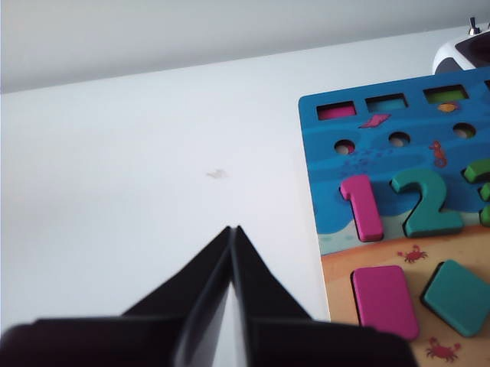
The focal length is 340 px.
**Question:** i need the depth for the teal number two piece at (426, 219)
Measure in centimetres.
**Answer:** 18.0

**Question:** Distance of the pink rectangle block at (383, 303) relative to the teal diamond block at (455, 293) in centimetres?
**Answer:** 3.2

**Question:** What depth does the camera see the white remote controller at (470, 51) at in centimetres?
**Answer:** 28.3

